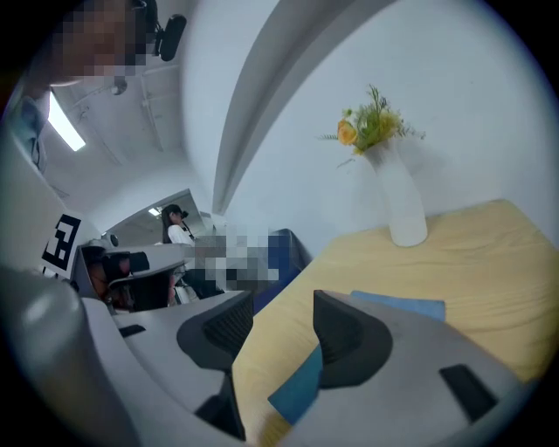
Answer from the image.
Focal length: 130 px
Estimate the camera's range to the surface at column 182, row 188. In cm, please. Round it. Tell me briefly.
Along the camera's viewing axis, the surface at column 182, row 188 is 213 cm out.

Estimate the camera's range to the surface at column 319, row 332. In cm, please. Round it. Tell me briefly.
Along the camera's viewing axis, the surface at column 319, row 332 is 9 cm out.

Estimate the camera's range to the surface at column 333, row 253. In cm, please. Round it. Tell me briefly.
Along the camera's viewing axis, the surface at column 333, row 253 is 43 cm out.

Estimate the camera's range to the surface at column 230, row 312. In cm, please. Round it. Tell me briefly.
Along the camera's viewing axis, the surface at column 230, row 312 is 7 cm out.

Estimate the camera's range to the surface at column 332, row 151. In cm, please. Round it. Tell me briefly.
Along the camera's viewing axis, the surface at column 332, row 151 is 42 cm out.

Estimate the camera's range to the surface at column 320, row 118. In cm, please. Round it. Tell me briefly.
Along the camera's viewing axis, the surface at column 320, row 118 is 39 cm out.

